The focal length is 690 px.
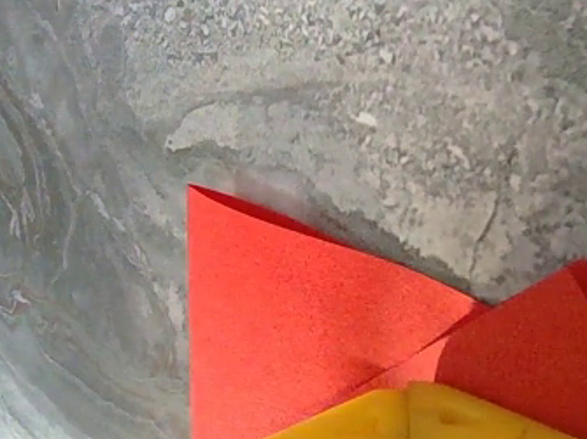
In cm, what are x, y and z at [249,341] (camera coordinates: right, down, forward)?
(-0.7, 2.1, 12.1)

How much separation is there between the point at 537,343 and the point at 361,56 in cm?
4.3

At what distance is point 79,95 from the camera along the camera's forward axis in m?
0.154

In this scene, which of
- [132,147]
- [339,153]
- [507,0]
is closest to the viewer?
[507,0]

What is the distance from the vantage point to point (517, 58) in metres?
0.072

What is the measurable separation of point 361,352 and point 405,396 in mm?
15

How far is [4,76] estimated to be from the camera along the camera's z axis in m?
0.184

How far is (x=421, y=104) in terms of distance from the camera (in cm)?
8.4

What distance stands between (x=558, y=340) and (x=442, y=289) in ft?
0.057

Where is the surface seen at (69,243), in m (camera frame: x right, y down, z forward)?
(-0.053, 0.005, 0.175)

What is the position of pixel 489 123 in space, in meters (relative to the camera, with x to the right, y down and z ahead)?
(0.023, -0.011, 0.077)

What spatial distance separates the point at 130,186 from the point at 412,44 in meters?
0.081

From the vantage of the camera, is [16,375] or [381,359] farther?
[16,375]

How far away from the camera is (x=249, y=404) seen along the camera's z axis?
126 mm

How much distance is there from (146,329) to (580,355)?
0.103 metres

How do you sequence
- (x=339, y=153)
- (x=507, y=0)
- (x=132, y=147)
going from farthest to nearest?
(x=132, y=147) → (x=339, y=153) → (x=507, y=0)

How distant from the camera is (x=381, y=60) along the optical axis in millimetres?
87

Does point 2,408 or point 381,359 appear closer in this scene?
point 381,359

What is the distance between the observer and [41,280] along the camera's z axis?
19.4cm

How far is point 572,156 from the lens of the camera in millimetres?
70

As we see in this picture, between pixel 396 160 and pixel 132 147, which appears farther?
pixel 132 147

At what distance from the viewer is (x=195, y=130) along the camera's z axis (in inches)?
4.86
